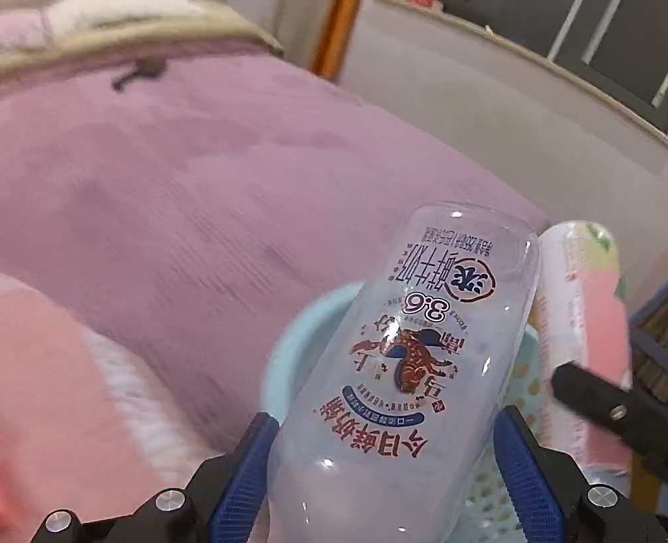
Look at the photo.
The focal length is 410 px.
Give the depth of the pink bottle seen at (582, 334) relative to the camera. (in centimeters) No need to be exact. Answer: 16 centimeters
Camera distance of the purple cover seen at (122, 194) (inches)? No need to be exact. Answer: 25 inches
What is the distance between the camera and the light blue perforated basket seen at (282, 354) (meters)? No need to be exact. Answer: 0.25 meters
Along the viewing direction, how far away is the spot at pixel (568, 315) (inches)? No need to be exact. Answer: 7 inches
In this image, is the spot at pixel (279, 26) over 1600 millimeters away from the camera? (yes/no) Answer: Yes
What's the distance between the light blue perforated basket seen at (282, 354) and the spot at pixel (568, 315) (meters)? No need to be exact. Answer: 0.17 meters
